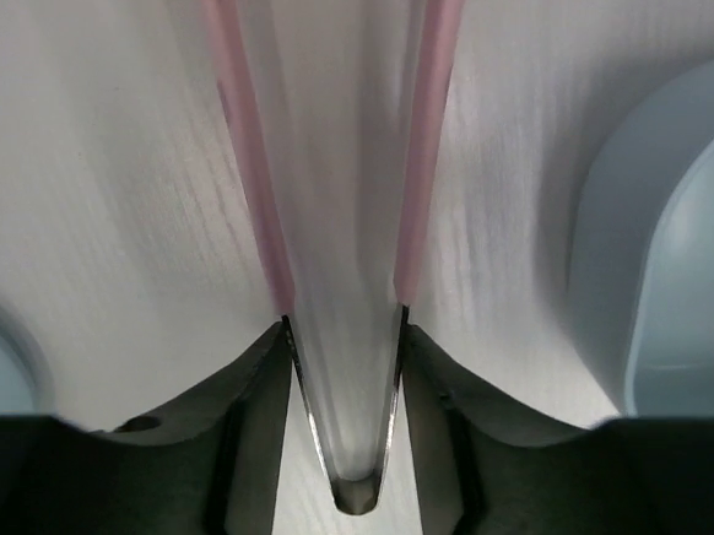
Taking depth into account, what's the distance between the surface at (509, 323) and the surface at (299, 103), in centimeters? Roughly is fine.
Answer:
about 9 cm
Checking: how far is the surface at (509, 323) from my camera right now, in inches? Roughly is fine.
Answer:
about 6 in
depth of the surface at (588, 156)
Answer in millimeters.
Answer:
about 131 mm
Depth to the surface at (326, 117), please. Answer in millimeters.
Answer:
about 126 mm
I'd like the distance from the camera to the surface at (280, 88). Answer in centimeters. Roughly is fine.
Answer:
about 12 cm
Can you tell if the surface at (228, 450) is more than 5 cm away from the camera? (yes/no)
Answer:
yes
